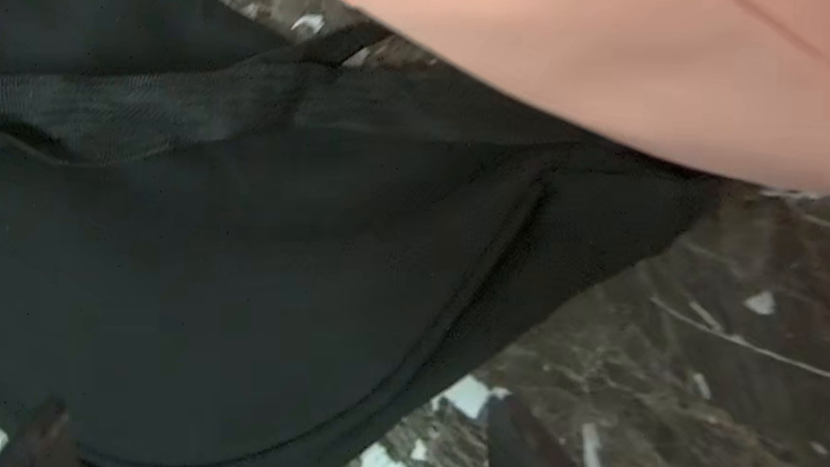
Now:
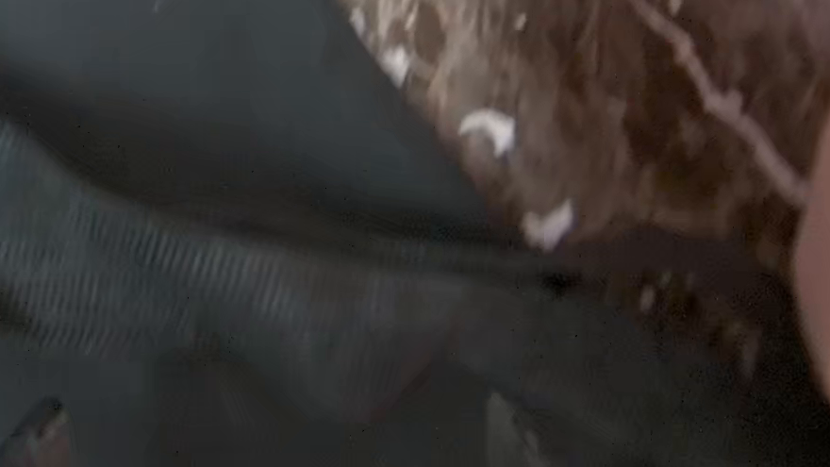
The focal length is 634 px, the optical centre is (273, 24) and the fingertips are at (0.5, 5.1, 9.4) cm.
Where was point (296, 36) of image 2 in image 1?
[189, 13]
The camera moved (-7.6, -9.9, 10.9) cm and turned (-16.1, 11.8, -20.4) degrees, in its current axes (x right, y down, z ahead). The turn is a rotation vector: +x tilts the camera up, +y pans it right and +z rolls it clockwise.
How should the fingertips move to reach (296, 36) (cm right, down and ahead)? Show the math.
Match in image 1: (189, 13)
Lens distortion: small
Without the rotation = (189, 13) rotated by (16.1, -11.8, 20.4) degrees = (88, -230)
Disparity in y = -230 - 36 = -266 px
Pixels from centre = -230 - 24 = -254 px
Depth = (focal length · move down - pixels from centre · move ahead) / disparity = (634 · (-9.9) - (-254) · 10.9) / (-266) = (-6276.6 - (-2768.6)) / (-266) = -3508 / (-266) = 13.2 cm
Right of the camera = (x - centre x) · depth / focal length = (296 - 273) · 13.2 / 634 = 0.5 cm
Down from the camera = (y - centre y) · depth / focal length = (36 - 24) · 13.2 / 634 = 0.2 cm
From the fingertips = (right, down, depth) - fingertips = (0.5, 0.2, 13.2) - (0.5, 5.1, 9.4) = (0.0, -4.9, 3.8) cm
If I closed now, would that point be between the fingertips? no
